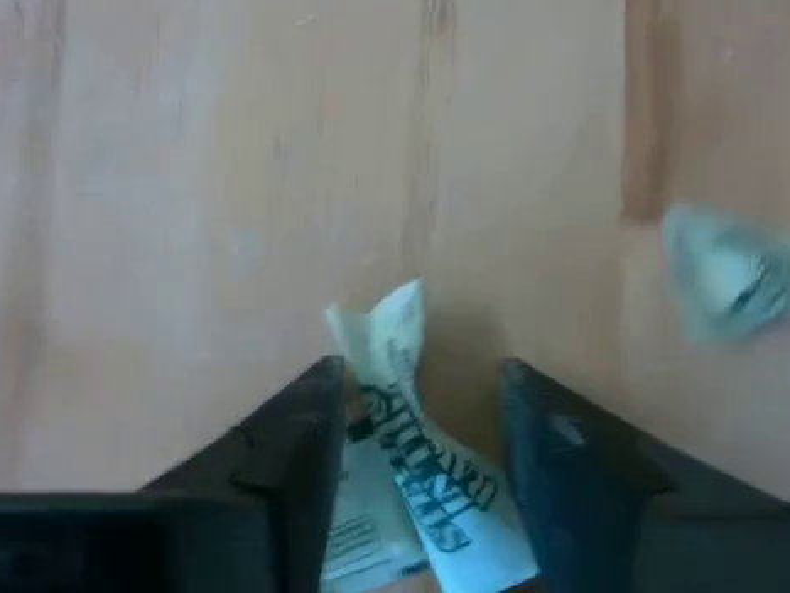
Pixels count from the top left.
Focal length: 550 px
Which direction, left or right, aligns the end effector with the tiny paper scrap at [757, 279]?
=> right
